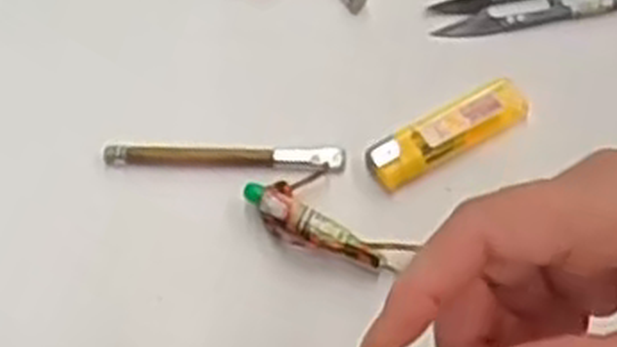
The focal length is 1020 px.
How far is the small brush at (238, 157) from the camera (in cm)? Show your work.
Opposite edges: (102, 157), (345, 160)
Actual size across the line of sight: about 11.4 cm
Size in the image = sqrt((345 - 102)^2 + (160 - 157)^2) = 243 px
Distance = focal length * actual size / size in the image = 1020 * 11.4 / 243 = 47.9 cm
